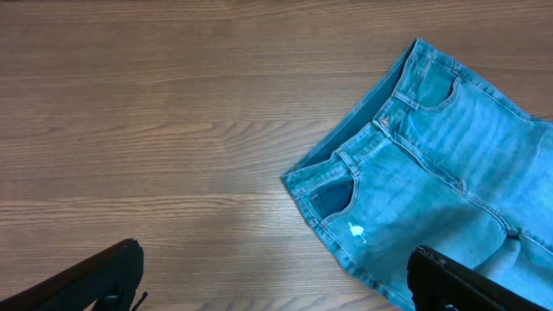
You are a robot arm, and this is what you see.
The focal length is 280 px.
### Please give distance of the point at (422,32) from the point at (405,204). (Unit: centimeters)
34.2 centimeters

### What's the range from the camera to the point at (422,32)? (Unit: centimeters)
54.3 centimeters

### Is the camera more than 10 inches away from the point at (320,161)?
yep

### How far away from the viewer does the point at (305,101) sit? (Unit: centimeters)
50.0 centimeters

